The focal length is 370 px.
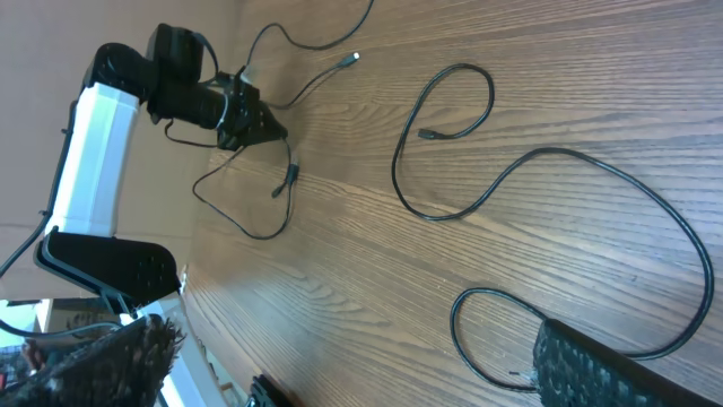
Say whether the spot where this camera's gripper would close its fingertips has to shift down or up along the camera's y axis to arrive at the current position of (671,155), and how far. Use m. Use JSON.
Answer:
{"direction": "up", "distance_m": 0.073}

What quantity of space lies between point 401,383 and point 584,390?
41.6 cm

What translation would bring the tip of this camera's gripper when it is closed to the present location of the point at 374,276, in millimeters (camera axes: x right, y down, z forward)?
(22, 67, 406)

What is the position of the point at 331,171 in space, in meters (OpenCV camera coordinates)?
(-0.043, -0.049, 0.590)

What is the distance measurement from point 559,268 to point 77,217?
19.39 inches

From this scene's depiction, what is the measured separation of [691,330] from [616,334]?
1.95 inches

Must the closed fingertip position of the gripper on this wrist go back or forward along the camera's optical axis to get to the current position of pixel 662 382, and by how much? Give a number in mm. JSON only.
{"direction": "back", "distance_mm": 32}

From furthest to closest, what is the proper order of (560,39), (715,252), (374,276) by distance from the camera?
(374,276) → (560,39) → (715,252)

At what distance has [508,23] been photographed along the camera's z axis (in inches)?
16.21

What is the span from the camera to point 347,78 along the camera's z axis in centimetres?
59.3

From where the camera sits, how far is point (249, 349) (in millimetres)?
691

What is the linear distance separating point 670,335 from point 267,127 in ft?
1.78

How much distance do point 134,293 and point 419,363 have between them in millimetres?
332

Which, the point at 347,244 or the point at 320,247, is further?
the point at 320,247

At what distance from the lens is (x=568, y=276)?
33.9 centimetres

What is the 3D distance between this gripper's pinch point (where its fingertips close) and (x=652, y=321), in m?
0.32

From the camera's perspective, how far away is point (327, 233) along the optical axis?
22.77 inches

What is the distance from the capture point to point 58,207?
38.7cm

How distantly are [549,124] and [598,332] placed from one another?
200mm

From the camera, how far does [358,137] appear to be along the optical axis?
55.6cm

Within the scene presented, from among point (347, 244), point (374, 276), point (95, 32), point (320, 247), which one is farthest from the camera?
point (95, 32)

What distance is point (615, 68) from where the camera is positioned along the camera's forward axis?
334 millimetres

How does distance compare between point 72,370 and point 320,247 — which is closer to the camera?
point 72,370

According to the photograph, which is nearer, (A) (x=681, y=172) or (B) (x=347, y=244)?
(A) (x=681, y=172)

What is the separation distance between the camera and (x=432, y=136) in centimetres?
46.1

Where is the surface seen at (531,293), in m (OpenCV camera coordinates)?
(0.171, 0.090, 0.360)

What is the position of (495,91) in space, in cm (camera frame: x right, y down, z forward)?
(15.5, -12.5, 41.3)
